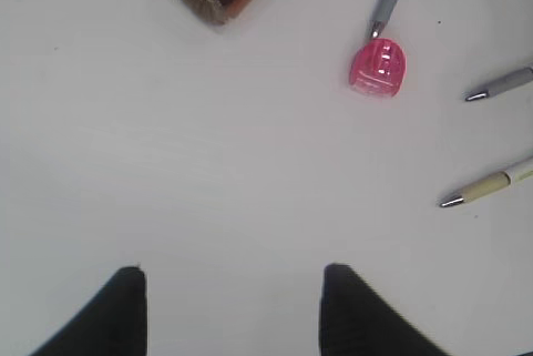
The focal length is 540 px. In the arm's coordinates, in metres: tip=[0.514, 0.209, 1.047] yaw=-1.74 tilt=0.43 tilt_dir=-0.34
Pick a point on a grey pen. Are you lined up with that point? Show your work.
Grey pen: at (386, 4)
Spot straight below the gripper: (196, 225)
Offset right in the image ≈ 0.141 m
Offset up in the image ≈ 0.167 m
Image right, in the arm's axes = (cos(yaw), sin(yaw)) = (cos(-1.74), sin(-1.74)) = (-0.168, -0.986)
Image up, in the arm's axes = (-sin(yaw), cos(yaw)) = (0.986, -0.168)
Move = offset right × image right + offset up × image up = 0.141 × (-0.168, -0.986) + 0.167 × (0.986, -0.168) = (0.141, -0.167) m
Goal = tip + move = (0.514, 0.209) + (0.141, -0.167) = (0.655, 0.042) m
Distance to move = √(0.141² + (-0.167)²) = 0.219 m
Lined up (within 0.02 m)? 0.219 ≥ 0.02, so no
